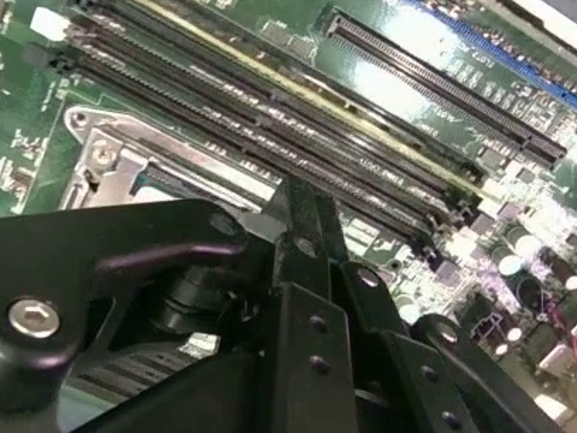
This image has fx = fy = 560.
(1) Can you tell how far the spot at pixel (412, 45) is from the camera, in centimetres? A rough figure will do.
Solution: 18 cm
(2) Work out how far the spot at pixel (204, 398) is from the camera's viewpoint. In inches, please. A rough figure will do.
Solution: 3 in
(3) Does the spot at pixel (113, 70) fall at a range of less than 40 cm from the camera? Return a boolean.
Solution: true
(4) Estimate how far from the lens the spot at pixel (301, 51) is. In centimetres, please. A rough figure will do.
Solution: 18 cm
